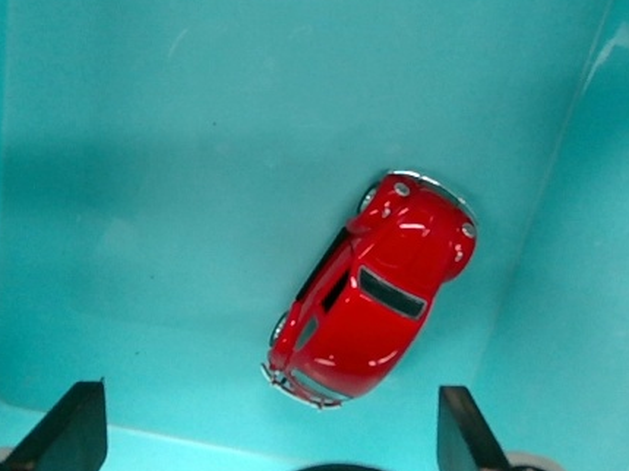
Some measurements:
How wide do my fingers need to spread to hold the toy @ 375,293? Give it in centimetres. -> 4.8
